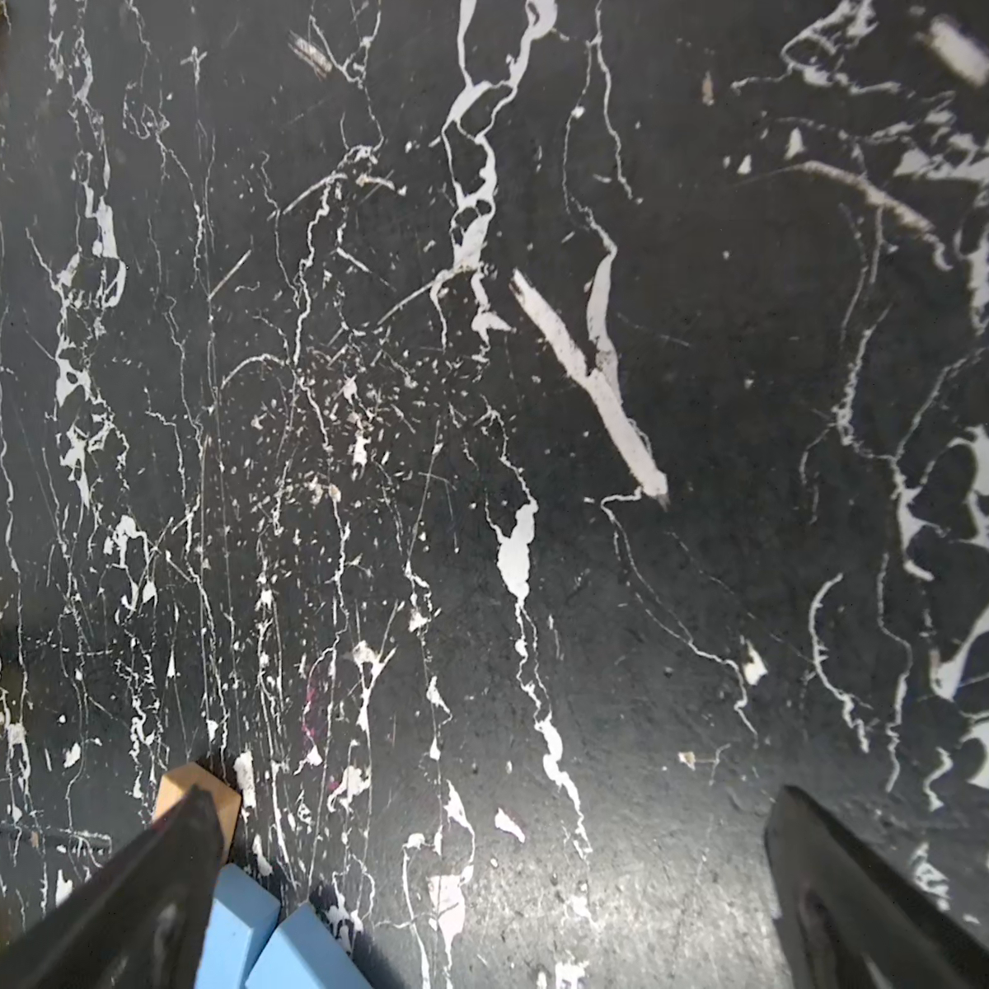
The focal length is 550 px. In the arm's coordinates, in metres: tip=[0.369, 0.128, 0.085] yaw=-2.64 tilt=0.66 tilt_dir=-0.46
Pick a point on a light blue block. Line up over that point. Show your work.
Light blue block: pixel (242, 921)
Spot straight below the gripper: (603, 702)
Gap right in the image ≈ -0.128 m
Gap up in the image ≈ -0.083 m
Image right, in the arm's axes = (cos(yaw), sin(yaw)) = (cos(-2.64), sin(-2.64)) = (-0.877, -0.481)
Image up, in the arm's axes = (-sin(yaw), cos(yaw)) = (0.481, -0.877)
Move = gap right × image right + gap up × image up = -0.128 × (-0.877, -0.481) + (-0.083) × (0.481, -0.877) = (0.072, 0.134) m
Target = tip + move = (0.369, 0.128) + (0.072, 0.134) = (0.441, 0.262) m
Distance to move = √(0.072² + 0.134²) = 0.152 m
Lined up before moving (within 0.02 m)? 0.152 ≥ 0.02, so no
